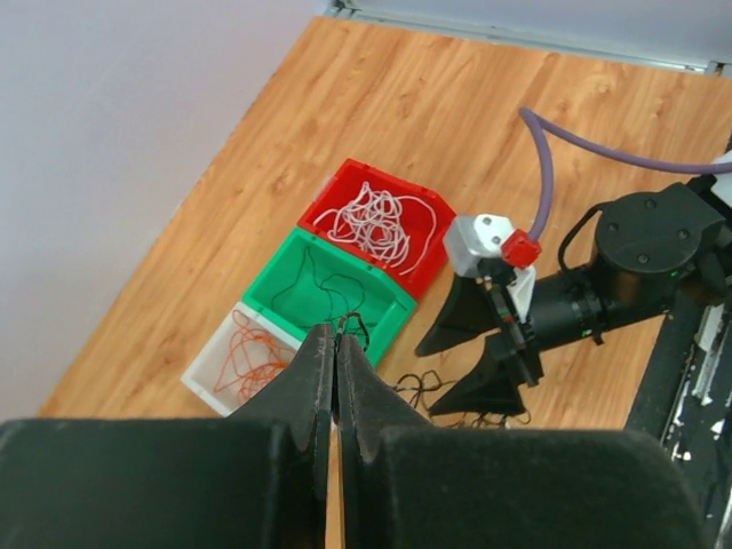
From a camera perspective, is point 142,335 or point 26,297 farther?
point 142,335

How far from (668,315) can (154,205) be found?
0.722 m

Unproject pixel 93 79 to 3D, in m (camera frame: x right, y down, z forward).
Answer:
(-0.352, -0.251, 0.615)

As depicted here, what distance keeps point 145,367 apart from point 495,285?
1.792ft

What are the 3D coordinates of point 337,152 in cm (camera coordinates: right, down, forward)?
(-4.6, -19.3, 78.5)

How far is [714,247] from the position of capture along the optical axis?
0.359 m

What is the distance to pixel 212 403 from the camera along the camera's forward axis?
1.850 ft

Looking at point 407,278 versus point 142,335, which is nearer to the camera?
point 407,278

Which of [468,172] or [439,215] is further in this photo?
[468,172]

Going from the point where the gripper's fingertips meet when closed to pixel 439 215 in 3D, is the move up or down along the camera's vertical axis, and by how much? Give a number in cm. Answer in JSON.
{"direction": "up", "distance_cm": 9.5}

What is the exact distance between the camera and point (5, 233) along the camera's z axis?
583 mm

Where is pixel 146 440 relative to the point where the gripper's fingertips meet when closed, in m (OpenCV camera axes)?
(-0.006, -0.009, -0.116)

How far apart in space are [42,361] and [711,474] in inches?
32.79

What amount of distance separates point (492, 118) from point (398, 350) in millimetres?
378

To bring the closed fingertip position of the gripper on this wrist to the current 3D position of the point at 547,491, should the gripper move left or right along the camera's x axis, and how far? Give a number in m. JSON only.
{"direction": "right", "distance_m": 0.021}

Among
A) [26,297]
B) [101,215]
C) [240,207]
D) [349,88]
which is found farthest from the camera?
[349,88]

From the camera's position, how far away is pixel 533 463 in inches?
1.32

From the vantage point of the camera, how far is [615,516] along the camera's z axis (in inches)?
1.25

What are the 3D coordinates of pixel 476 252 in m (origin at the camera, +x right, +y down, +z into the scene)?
(0.074, -0.015, 0.338)

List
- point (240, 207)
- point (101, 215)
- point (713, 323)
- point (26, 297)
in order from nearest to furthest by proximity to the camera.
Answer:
point (713, 323), point (26, 297), point (101, 215), point (240, 207)

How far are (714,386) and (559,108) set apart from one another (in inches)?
16.31

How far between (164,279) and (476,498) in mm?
790

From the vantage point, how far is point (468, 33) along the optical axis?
2.785ft

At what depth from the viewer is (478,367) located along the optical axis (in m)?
0.390

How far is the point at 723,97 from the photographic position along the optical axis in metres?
0.675

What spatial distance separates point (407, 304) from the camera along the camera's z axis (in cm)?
60.4

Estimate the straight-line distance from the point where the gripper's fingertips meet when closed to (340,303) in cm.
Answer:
51.8
